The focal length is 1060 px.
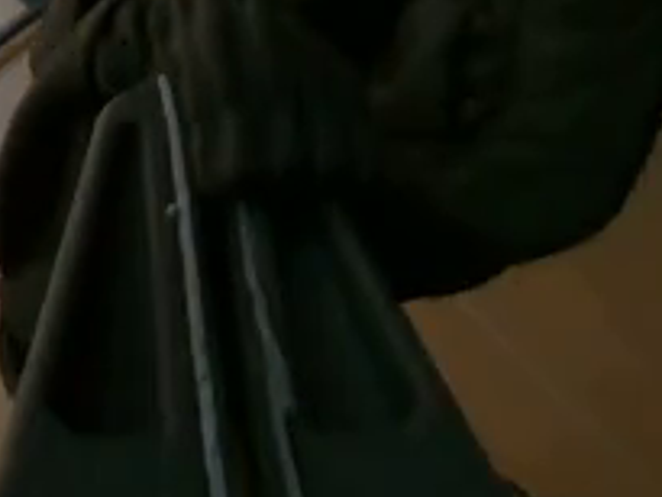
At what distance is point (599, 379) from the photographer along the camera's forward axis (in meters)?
1.431

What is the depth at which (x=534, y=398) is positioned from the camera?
4.594ft

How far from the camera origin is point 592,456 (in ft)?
4.586

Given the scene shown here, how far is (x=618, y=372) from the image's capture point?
4.721ft

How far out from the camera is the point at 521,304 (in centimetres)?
143.6

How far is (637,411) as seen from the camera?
1430 mm
